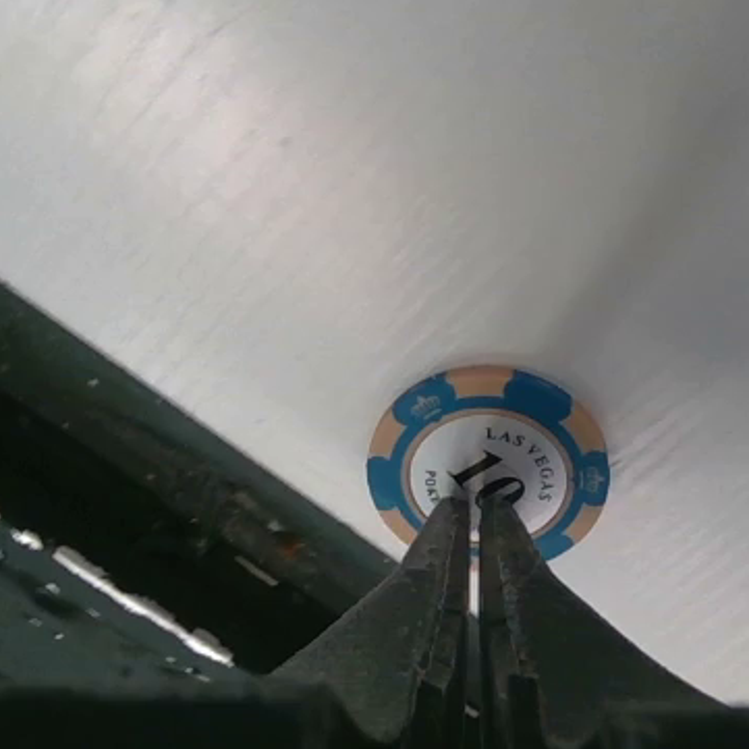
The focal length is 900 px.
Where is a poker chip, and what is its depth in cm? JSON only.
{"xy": [484, 436], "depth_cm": 14.3}
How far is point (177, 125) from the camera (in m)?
0.123
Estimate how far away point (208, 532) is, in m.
0.177
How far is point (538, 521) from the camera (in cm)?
15.1
